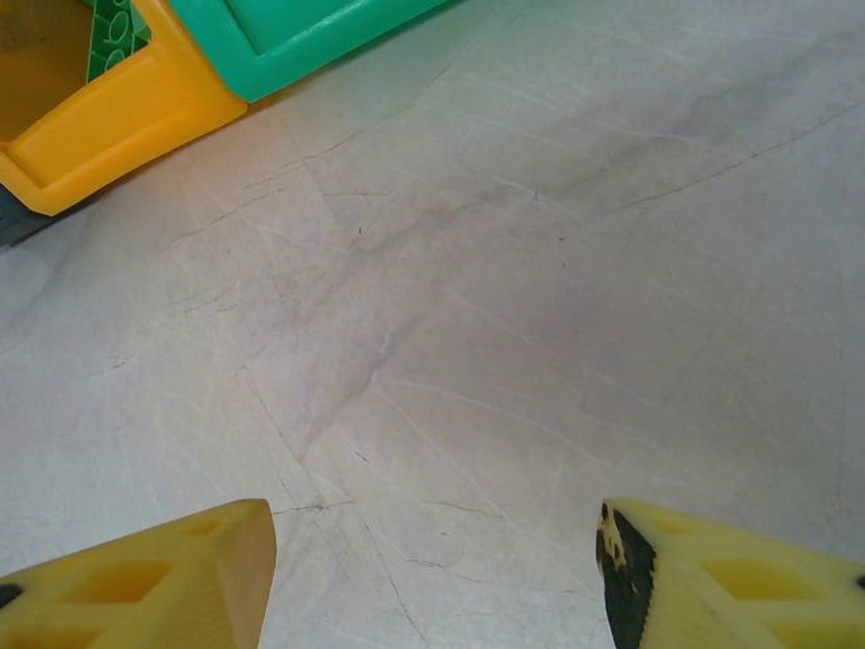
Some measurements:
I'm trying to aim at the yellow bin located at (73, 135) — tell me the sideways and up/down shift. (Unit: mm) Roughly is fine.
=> left 128; up 50
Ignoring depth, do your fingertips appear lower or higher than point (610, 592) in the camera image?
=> higher
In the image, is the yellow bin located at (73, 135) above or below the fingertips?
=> above
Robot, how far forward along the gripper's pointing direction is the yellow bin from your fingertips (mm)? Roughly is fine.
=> 131
